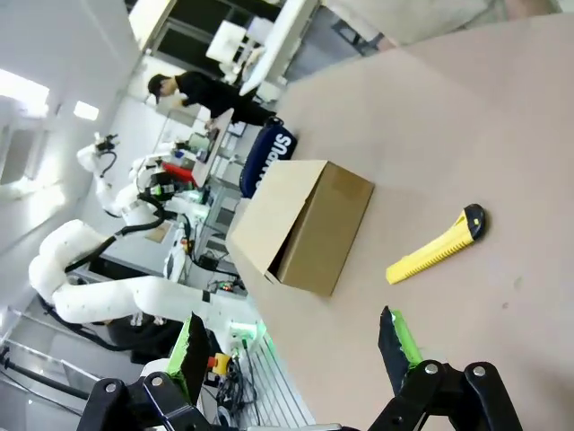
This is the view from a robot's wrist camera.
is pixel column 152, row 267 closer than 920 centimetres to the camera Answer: Yep.
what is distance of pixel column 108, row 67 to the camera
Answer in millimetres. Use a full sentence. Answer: From the viewpoint of this photo, pixel column 108, row 67 is 3751 millimetres away.
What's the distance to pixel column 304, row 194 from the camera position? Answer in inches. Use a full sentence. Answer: Relative to the camera, pixel column 304, row 194 sits at a depth of 17.7 inches.
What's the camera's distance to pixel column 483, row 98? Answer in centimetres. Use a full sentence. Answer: The camera is separated from pixel column 483, row 98 by 32.0 centimetres.
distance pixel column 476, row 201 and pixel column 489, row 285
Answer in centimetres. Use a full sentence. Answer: The vector from pixel column 476, row 201 to pixel column 489, row 285 has a length of 9.1 centimetres.
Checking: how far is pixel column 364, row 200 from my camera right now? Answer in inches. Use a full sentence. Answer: Looking through the camera, pixel column 364, row 200 is about 18.0 inches away.
